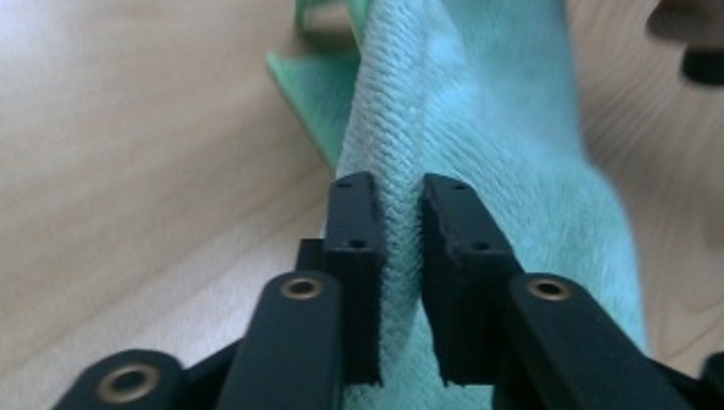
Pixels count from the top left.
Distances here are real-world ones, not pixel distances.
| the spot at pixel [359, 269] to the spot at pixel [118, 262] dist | 9.1 centimetres |
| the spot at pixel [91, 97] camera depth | 17.0 centimetres |
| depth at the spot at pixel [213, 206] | 15.6 centimetres |
